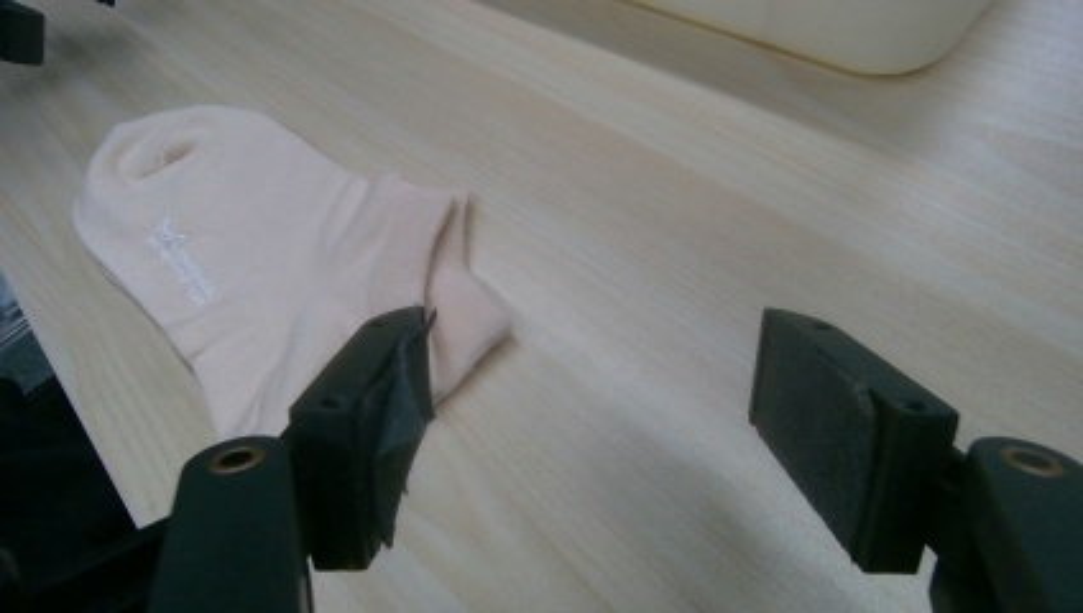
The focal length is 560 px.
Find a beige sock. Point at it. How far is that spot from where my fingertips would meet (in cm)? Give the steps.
Where the fingertips would meet: at (584, 338), depth: about 11.2 cm
Beige sock: at (264, 249), depth: about 19.7 cm
Ahead = object depth - fingertip depth = 19.7 - 11.2 = 8.5 cm
Right of the fingertips: about -10.7 cm
Down from the fingertips: about -2.7 cm
Straight-line distance = sqrt(ahead^2 + right^2 + down^2) = sqrt(8.5^2 + (-10.7)^2 + (-2.7)^2) = 13.9 cm
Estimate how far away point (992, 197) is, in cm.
16.0
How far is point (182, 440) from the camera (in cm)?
16.2
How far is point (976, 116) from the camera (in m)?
0.175
